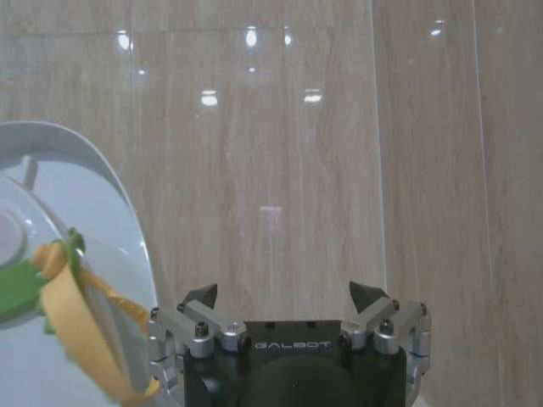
Estimate how far from the lens point [418, 274] is. In inches, please.
=> 19.6 inches.
Tell me how far into the scene point [276, 186] sits, measured from the camera. In inches, please.
=> 25.1 inches.
How much distance separates the camera from point [449, 351] in inches?
=> 16.6 inches.
How far away does point [496, 80] sit from the point where this was shot in inches?
=> 13.1 inches.
From point [418, 274], how far is point [315, 248] in inches?
=> 8.5 inches.
